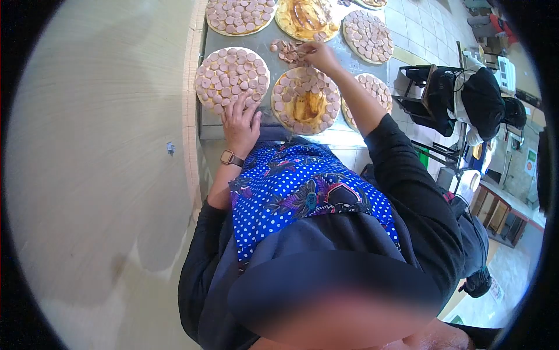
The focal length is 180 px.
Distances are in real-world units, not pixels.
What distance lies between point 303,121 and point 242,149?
197 millimetres

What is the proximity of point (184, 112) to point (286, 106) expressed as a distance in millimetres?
297

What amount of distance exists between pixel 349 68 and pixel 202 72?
1.455 ft

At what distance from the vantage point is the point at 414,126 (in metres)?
1.40

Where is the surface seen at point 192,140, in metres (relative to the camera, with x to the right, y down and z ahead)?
(-0.259, -0.095, 0.487)

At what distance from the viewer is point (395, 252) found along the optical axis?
0.433 feet

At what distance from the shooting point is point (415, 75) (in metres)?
1.19

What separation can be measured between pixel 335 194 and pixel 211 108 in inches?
15.88

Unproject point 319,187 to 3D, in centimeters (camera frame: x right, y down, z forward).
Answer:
(5.4, 1.9, 23.1)

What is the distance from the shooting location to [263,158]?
1.657 feet

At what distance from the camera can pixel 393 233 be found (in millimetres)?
173

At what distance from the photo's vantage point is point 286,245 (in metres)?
0.21

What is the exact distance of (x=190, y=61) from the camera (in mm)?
396

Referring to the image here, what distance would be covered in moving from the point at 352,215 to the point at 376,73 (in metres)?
0.54

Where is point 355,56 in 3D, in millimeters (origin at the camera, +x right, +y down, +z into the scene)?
(249, -379, 451)

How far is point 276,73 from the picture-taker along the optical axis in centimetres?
45.6

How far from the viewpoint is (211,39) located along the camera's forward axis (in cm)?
38.4

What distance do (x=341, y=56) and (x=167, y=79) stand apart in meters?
0.50
